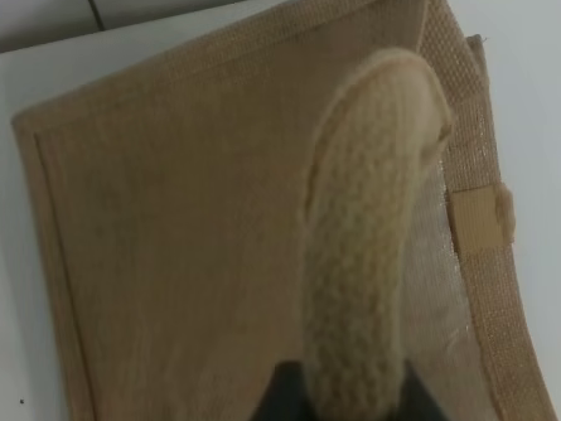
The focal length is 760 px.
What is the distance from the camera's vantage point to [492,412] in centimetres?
37.5

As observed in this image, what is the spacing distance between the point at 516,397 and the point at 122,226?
8.75 inches

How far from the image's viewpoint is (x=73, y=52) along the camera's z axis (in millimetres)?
469

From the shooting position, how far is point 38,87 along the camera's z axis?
466mm

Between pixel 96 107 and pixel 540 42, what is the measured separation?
0.817ft

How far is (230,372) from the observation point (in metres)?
0.389

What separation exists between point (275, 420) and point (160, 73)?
0.335 m

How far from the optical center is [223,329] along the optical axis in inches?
15.47

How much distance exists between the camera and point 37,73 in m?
0.467

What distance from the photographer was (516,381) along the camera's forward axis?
1.247ft

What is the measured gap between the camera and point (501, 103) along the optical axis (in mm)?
420

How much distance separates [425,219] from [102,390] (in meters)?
0.193

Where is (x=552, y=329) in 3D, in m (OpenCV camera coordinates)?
(0.142, 0.062, 0.391)

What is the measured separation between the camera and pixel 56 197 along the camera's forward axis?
42.4cm

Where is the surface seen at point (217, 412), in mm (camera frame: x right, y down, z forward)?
(-32, 103, 389)

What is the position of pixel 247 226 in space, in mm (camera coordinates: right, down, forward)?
(-17, 8, 393)

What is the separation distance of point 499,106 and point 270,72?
0.129 metres

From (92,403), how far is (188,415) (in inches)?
2.19
